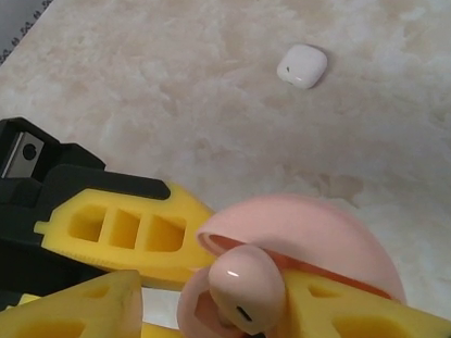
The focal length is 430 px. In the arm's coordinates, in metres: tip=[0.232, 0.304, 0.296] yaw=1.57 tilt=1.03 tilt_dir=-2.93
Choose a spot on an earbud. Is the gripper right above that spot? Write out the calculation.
Earbud: pixel (246, 282)
Where the gripper would land: (220, 297)
Error right in the image ≈ 0.013 m
Error up in the image ≈ -0.002 m
Image right, in the arm's axes = (cos(yaw), sin(yaw)) = (cos(1.57), sin(1.57)) = (0.001, 1.000)
Image up, in the arm's axes = (-sin(yaw), cos(yaw)) = (-1.000, 0.001)
Move = error right * image right + error up * image up = 0.013 * (0.001, 1.000) + (-0.002) * (-1.000, 0.001) = (0.002, 0.013) m
Goal = tip + move = (0.232, 0.304) + (0.002, 0.013) = (0.234, 0.317) m
Distance to move = sqrt(0.002^2 + 0.013^2) = 0.013 m
Lined up (within 0.02 m)? 0.013 < 0.02, so yes
